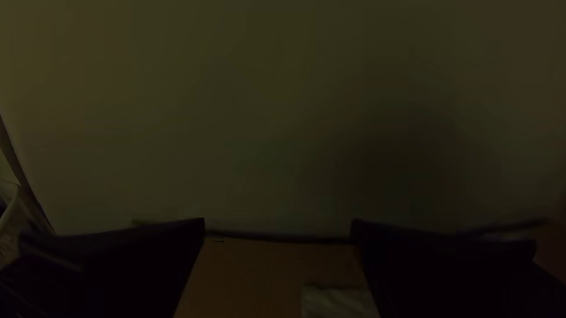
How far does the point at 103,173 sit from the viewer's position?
333mm

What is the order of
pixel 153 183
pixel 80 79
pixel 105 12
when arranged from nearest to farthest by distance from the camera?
pixel 105 12 → pixel 80 79 → pixel 153 183

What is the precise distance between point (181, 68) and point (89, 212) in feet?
1.285

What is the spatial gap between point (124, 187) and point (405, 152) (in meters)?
0.428

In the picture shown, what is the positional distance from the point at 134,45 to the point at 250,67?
0.446ft

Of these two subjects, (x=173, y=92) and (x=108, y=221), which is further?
(x=108, y=221)

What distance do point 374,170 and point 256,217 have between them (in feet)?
0.611

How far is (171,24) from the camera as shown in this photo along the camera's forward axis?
21.1cm

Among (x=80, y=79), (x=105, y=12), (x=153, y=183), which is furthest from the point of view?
(x=153, y=183)

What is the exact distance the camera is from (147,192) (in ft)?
1.159

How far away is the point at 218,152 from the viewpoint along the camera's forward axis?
1.015 ft

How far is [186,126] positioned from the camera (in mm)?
286

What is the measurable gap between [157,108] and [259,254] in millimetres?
247

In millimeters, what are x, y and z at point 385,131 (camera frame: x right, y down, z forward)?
(127, -34, 290)

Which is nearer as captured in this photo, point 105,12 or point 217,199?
point 105,12

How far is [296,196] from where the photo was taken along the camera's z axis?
35.3 centimetres

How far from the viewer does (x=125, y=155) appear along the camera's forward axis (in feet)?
1.023

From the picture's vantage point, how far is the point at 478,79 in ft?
0.777

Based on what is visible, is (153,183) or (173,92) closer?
(173,92)

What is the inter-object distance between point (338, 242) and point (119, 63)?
1.337 ft

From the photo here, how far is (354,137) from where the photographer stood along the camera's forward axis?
29.7 centimetres

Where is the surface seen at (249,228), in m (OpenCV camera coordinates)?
(-0.055, 0.112, 0.394)

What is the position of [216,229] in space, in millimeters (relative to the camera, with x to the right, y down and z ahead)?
(-109, 116, 391)
